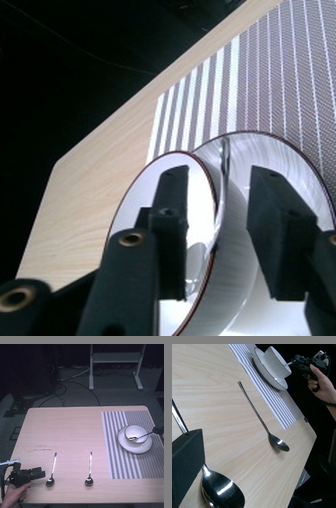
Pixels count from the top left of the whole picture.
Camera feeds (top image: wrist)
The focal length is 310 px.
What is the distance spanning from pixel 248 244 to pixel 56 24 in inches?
59.70

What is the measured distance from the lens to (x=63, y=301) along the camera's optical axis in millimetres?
63

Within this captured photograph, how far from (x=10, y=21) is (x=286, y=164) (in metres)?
1.473

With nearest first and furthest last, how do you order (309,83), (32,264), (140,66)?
(309,83), (32,264), (140,66)

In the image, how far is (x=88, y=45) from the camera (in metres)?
1.472

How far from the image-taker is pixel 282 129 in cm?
22.6

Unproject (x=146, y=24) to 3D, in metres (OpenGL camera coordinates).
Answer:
(-0.101, 0.680, -1.447)

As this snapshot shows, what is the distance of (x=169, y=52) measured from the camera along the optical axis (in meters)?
1.551

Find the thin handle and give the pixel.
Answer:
(226, 164)

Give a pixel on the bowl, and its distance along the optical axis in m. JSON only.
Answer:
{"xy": [283, 158], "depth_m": 0.186}

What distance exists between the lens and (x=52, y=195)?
28.15 inches

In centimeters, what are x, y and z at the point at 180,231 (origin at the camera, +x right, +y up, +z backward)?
(0.3, -1.6, -7.6)

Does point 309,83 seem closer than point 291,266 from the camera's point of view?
No

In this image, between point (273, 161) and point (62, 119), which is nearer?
point (273, 161)

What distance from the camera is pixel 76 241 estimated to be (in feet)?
1.590

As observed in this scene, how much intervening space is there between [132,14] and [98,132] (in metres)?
1.019

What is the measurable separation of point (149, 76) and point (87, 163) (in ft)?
3.743

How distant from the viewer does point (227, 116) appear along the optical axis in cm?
28.7

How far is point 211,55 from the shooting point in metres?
0.356
